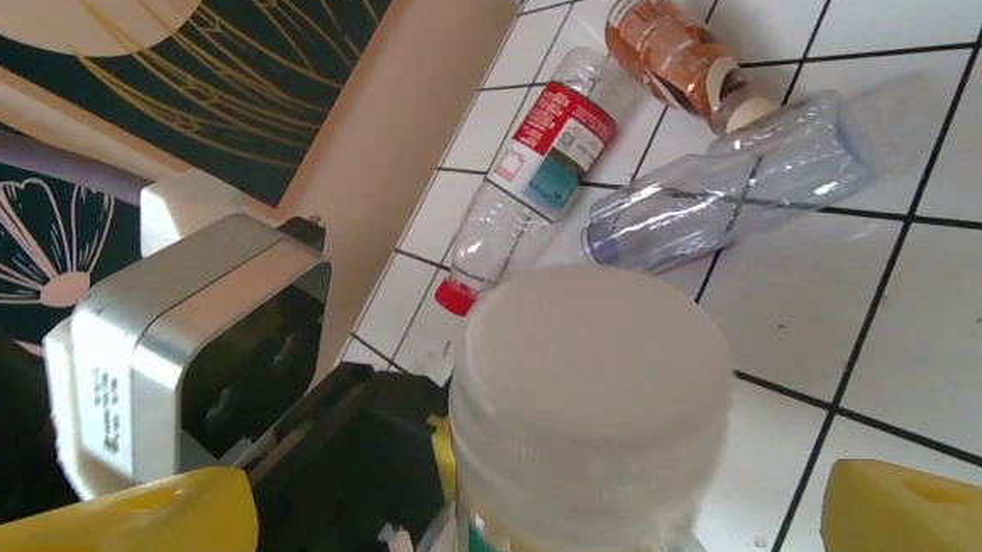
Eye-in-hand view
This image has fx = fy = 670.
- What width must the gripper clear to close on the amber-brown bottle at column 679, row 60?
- 51 mm.
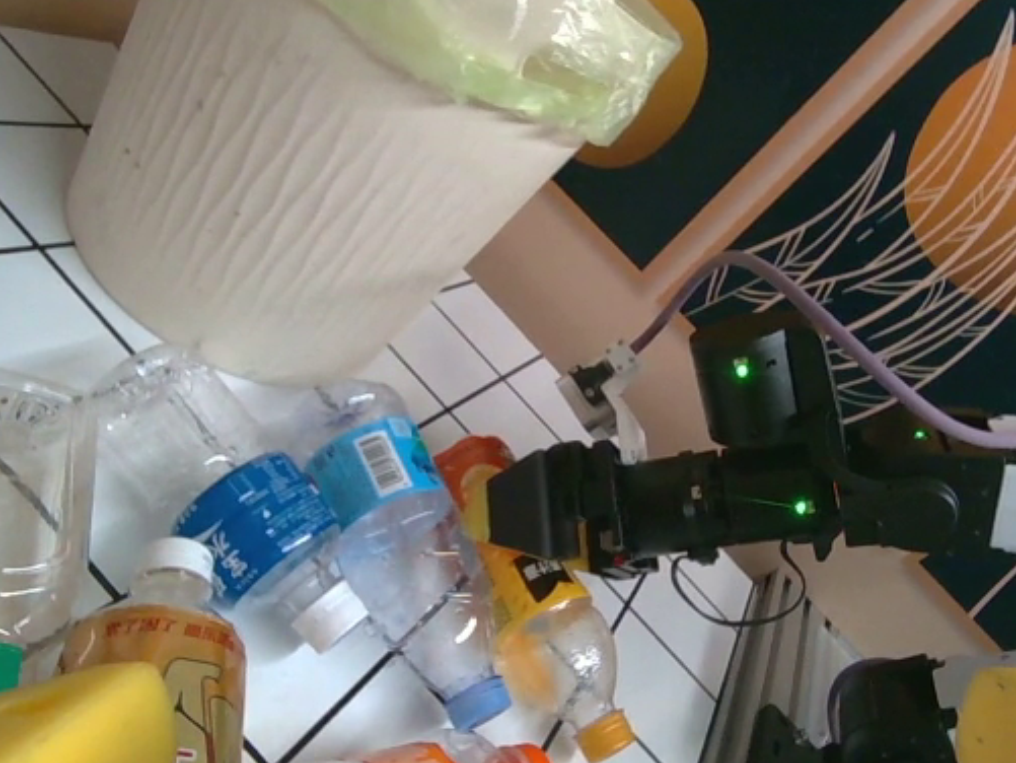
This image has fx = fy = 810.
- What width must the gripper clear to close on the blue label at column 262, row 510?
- 51 mm.
